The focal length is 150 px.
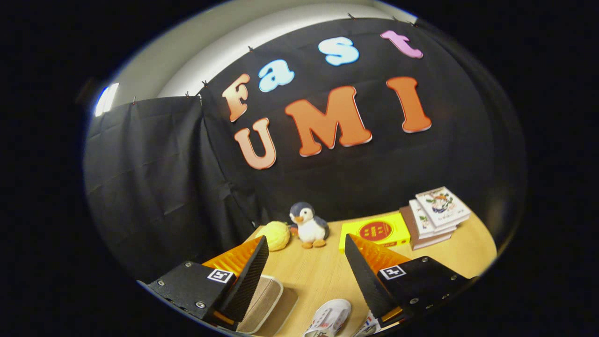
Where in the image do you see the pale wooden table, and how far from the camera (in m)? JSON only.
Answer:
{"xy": [323, 276], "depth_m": 0.398}

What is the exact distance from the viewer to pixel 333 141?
696 mm

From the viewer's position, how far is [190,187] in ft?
2.838

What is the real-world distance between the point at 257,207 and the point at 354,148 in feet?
2.711

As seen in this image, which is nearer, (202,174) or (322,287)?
(322,287)

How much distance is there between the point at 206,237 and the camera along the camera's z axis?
83.8cm

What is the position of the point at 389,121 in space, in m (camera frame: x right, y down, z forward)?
(0.372, -0.265, 0.564)

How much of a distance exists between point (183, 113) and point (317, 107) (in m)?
1.155

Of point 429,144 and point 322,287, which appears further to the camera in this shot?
point 429,144

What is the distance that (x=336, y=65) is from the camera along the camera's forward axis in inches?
21.86

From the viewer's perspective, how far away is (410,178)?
59.2 centimetres

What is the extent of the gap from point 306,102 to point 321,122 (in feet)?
0.479

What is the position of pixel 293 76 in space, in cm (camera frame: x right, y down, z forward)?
(-5.9, -60.4, 66.0)

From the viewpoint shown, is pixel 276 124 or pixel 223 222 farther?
pixel 223 222

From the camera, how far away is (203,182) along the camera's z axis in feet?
3.175

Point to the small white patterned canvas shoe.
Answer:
(330,318)

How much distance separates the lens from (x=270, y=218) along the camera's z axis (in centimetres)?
108.4

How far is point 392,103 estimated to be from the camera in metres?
0.528

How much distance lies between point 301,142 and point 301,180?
0.237 metres
